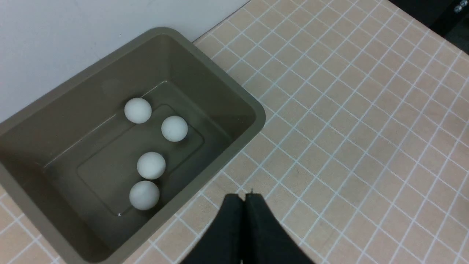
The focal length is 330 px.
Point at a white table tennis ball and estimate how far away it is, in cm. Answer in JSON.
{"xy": [174, 125], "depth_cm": 48.4}
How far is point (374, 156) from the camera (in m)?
0.579
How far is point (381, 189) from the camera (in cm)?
55.0
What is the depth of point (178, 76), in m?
0.529
